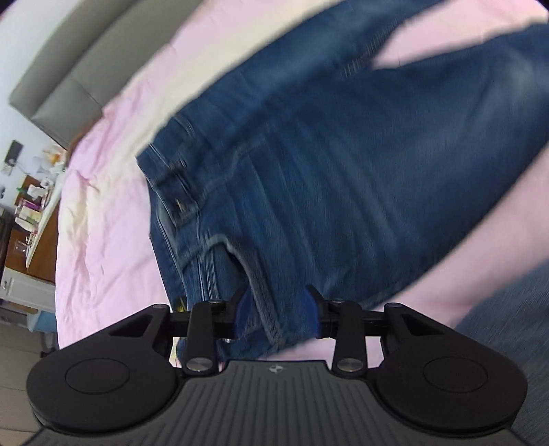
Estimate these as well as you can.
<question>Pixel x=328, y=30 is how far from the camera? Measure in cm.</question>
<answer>36.1 cm.</answer>
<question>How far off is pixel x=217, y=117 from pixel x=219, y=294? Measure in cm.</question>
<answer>27.6 cm.</answer>
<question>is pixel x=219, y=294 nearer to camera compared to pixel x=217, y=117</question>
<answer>Yes.</answer>
